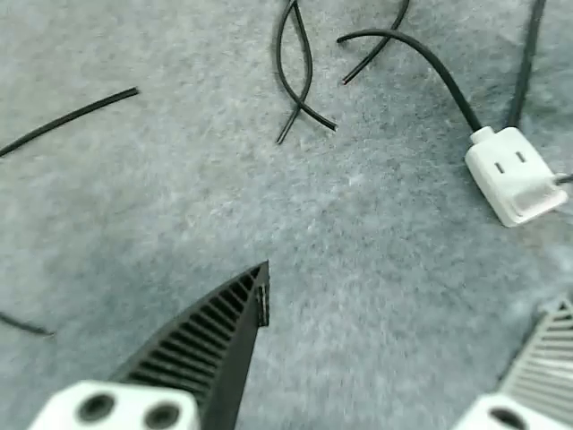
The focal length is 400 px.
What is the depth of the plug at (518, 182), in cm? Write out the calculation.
Real size ≈ 5.6 cm
Opposite edges: (483, 128), (539, 215)
Size in pixels = √((539 - 483)² + (215 - 128)²) = 103 px
Depth = focal length · real size / size in pixels = 400 · 5.6 / 103 = 21.7 cm
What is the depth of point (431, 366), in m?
0.22
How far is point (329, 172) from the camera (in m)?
0.26
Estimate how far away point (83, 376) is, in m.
0.27
